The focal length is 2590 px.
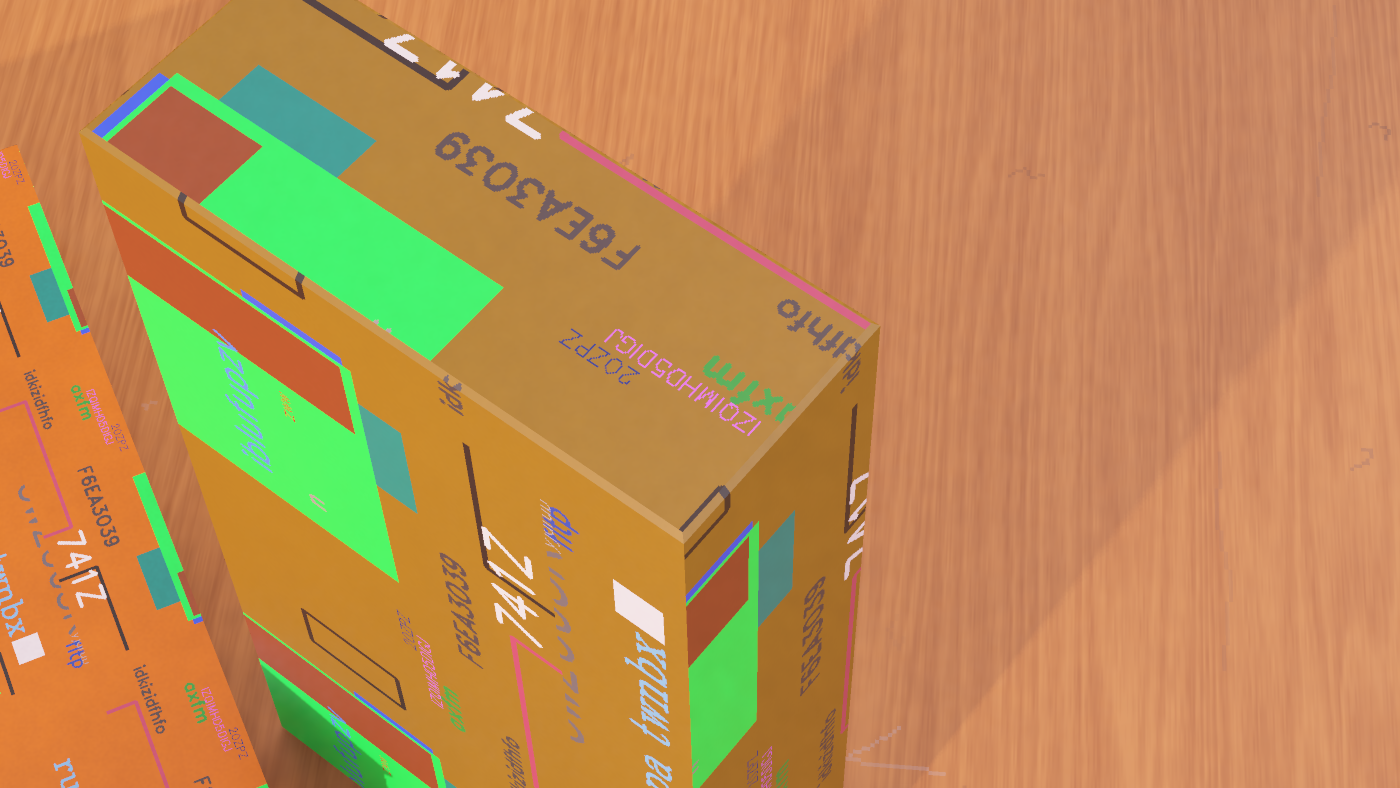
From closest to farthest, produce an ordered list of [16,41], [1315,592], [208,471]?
[208,471]
[1315,592]
[16,41]

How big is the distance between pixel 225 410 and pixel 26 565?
11.1cm

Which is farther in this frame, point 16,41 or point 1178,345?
point 16,41

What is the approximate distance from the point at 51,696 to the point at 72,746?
1.1cm

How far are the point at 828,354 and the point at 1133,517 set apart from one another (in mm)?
204

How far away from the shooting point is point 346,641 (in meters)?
0.41

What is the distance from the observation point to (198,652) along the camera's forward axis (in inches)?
17.83

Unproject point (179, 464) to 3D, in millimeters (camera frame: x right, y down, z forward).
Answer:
(-102, 14, 508)

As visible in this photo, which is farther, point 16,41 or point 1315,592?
point 16,41

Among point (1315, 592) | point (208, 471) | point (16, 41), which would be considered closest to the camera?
point (208, 471)

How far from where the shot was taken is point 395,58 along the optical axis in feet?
1.10

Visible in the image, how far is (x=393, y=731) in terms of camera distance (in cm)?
43.0

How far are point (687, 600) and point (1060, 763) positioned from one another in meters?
0.18

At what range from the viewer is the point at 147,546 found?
0.46 meters

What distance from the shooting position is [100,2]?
0.57 meters

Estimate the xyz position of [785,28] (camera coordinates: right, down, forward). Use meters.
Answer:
(0.019, -0.080, 0.567)

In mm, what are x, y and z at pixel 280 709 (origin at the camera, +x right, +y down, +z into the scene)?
(-76, 57, 468)

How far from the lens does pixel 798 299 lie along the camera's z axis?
0.31 m

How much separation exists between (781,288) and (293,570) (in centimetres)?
12.2

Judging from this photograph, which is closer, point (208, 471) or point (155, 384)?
point (208, 471)

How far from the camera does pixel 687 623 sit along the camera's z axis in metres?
0.31

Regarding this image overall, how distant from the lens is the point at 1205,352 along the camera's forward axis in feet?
1.70

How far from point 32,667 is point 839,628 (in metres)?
0.16
